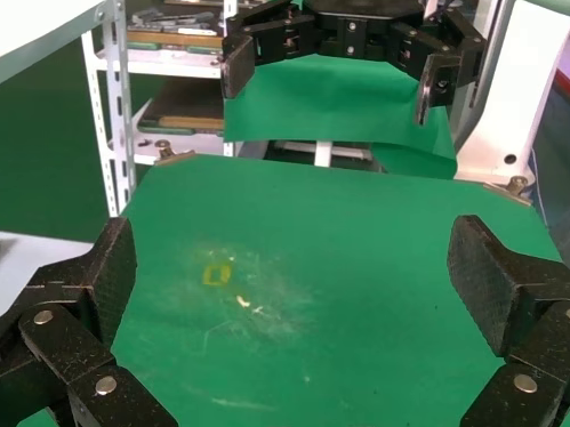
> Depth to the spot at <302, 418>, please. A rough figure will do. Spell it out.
Forty-four centimetres.
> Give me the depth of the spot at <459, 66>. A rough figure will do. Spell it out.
Twenty-five centimetres.
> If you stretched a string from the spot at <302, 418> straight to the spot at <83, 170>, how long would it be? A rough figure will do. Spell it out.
One hundred seventy-eight centimetres.
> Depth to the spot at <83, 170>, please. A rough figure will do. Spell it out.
One hundred ninety-seven centimetres.
